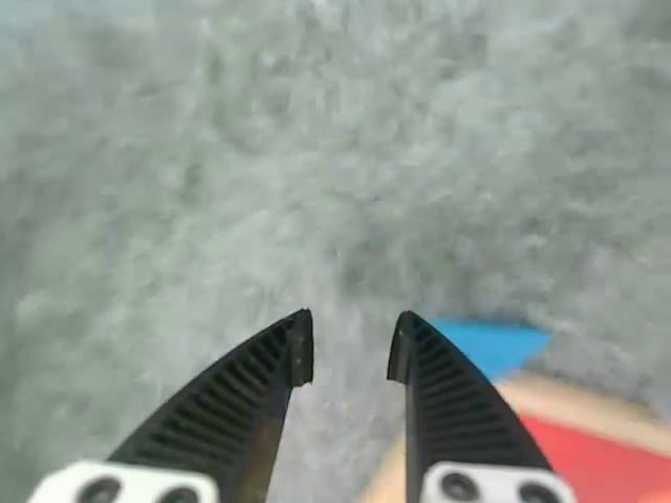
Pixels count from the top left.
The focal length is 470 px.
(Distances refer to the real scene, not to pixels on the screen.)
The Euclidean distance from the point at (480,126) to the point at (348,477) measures 0.133 metres.
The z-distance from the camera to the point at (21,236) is 0.125 metres.
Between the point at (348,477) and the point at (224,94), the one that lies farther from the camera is the point at (348,477).
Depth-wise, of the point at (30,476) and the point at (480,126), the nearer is the point at (480,126).
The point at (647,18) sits 0.102 metres from the camera.
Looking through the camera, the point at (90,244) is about 0.126 metres away.
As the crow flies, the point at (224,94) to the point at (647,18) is 0.095 metres.
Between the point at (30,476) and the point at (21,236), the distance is 0.112 metres.
